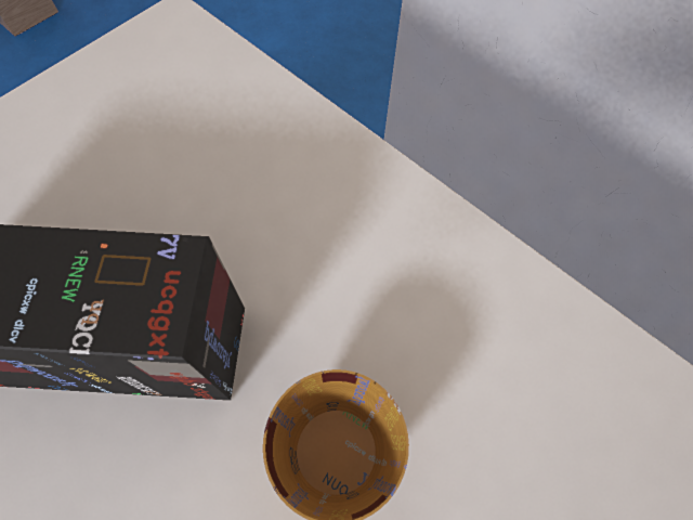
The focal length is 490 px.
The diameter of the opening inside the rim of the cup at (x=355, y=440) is 5.9cm.
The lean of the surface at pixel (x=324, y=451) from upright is 90 degrees.
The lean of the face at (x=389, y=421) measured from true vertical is 11 degrees.
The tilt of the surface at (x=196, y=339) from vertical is 0 degrees.
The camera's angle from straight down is 26 degrees.
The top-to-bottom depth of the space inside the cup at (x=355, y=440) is 4.8cm.
